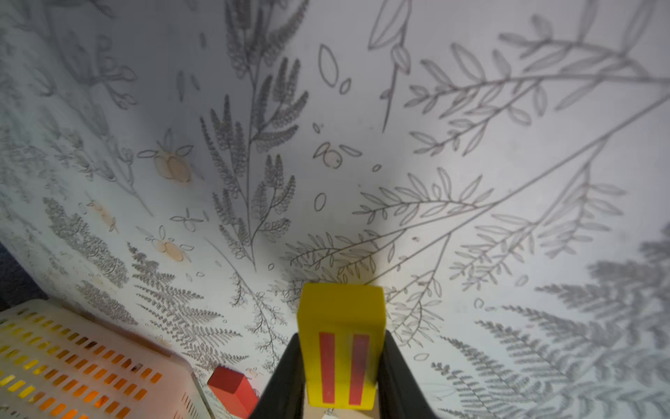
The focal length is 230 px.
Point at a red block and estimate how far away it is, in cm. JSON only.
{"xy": [229, 384], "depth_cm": 20.0}
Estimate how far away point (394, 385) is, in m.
0.069
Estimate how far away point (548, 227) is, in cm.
6.8
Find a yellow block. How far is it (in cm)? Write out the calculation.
Pixel: (340, 311)
Endpoints: (300, 343), (382, 348)
Size in pixels = √((382 − 300)² + (348 − 343)²) = 82 px
Actual size ≈ 2.7 cm
Distance = focal length × actual size ÷ size in pixels = 230 × 2.7 ÷ 82 = 7.6 cm
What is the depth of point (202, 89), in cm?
7.7
